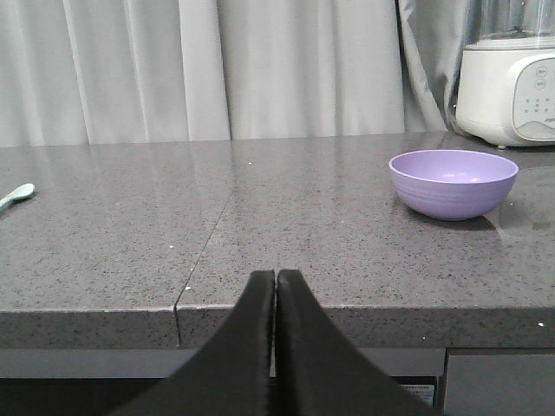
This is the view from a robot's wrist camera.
Q1. Report the depth value at pixel [301, 68]. Report lengths in meters. Round it. Digits only.
A1. 0.91

Q2. Depth ordering question: pixel [174, 256] in front of pixel [171, 119] relative to the camera?
A2. Yes.

Q3. Given pixel [173, 254] and pixel [182, 302], return the one farther from the camera.
A3. pixel [173, 254]

Q4. Pixel [135, 143] nearer to the lens than pixel [380, 329]?
A4. No.

Q5. I'm wondering how far pixel [135, 143] is from pixel [171, 119]. Report lengths in meters. Round it. Digits only.
A5. 0.10

